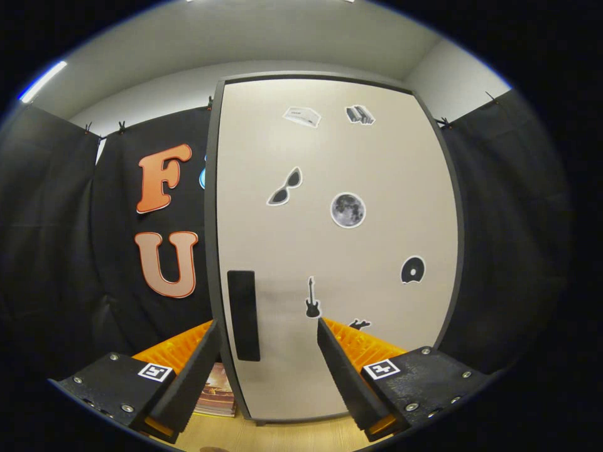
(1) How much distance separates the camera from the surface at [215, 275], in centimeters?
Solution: The depth is 24.7 cm.
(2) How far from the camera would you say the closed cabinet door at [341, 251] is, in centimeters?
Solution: Around 26.0 cm.
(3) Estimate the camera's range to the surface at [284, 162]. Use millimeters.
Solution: It's 257 mm away.
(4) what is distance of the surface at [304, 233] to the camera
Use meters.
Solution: Somewhere near 0.256 m.
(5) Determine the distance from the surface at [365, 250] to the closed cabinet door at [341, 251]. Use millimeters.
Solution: Looks like 35 mm.
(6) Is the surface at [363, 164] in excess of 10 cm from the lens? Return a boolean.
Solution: True
